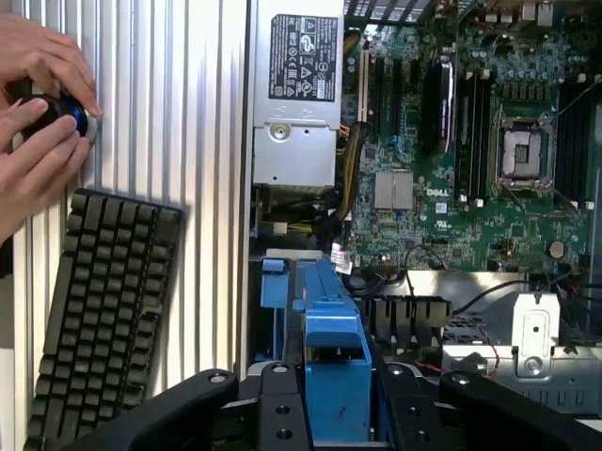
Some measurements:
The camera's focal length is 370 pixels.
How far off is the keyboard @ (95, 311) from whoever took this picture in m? ~0.421 meters
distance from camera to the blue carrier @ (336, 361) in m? ~0.115 meters
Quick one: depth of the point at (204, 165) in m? ~0.452 meters
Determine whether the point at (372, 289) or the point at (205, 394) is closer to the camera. The point at (205, 394)
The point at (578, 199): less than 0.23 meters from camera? Nope
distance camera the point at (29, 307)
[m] ~0.446 meters
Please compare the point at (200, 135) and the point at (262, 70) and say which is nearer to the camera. The point at (262, 70)
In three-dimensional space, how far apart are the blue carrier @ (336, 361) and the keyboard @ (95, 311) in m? ~0.396 meters
